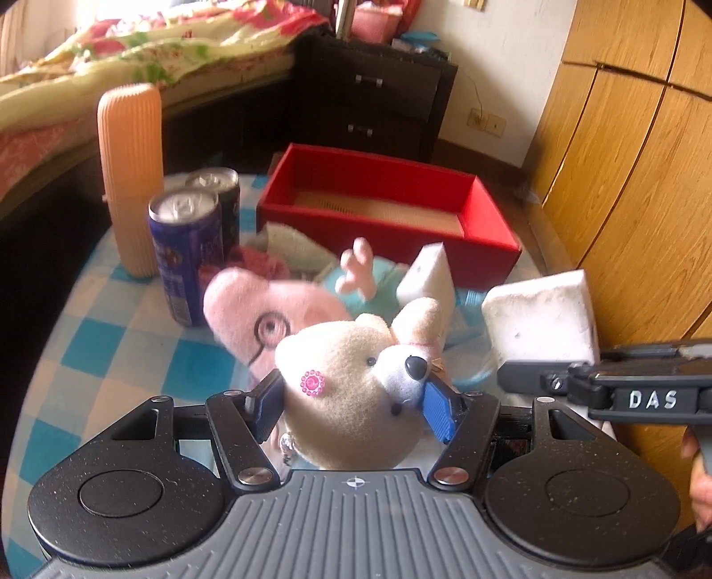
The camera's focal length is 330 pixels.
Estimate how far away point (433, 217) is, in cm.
46.9
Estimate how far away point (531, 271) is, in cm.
42.3
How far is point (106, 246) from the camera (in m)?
0.309
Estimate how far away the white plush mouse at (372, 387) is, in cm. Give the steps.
Real span ≈ 5.6 cm
Edges: (285, 399), (425, 380)
Span in pixels = √((425 − 285)² + (399 − 380)²) = 141 px
Depth = focal length × real span / span in pixels = 330 × 5.6 / 141 = 13.1 cm
